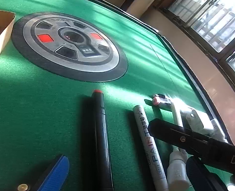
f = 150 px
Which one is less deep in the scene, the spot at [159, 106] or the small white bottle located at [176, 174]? the small white bottle located at [176, 174]
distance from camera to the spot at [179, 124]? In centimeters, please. 21.5cm
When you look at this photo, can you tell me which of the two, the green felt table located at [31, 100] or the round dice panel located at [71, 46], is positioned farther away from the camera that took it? the round dice panel
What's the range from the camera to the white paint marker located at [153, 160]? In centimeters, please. 15.3cm
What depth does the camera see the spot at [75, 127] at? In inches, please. 5.7in
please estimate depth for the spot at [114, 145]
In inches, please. 6.1in
